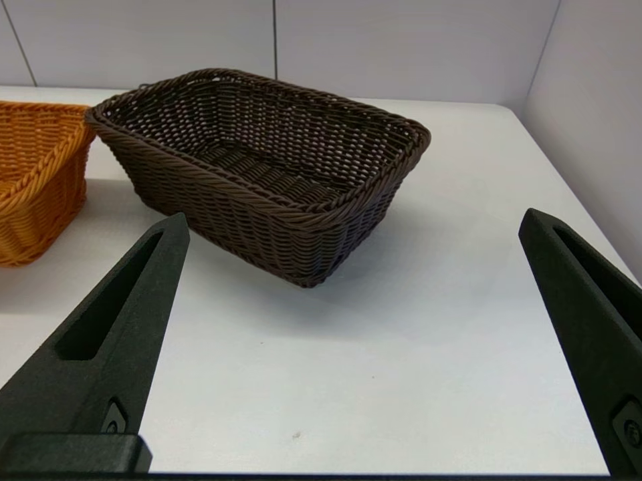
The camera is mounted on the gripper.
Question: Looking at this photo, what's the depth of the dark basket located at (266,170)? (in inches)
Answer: 20.0 inches.

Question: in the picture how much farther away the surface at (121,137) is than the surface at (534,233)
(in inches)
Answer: 10.2 inches.

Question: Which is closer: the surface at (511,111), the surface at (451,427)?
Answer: The surface at (451,427).

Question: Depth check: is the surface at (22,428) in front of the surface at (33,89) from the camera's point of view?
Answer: Yes.

